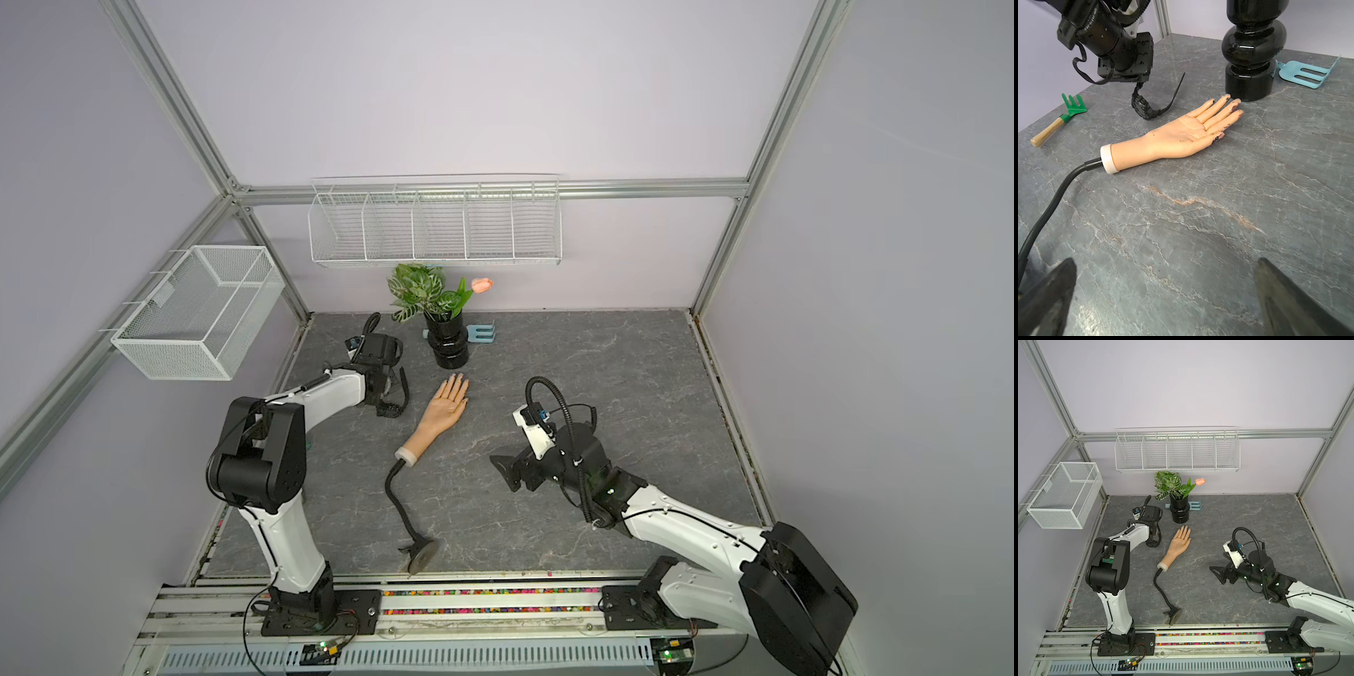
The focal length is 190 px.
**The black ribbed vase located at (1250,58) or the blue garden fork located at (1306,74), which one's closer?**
black ribbed vase

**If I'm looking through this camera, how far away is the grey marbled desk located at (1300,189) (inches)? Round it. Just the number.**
10

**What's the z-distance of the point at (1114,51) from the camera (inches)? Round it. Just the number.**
10

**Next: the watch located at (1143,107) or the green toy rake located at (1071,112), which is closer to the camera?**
watch

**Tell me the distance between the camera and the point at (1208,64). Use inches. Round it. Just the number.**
20

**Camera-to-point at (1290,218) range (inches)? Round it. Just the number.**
10

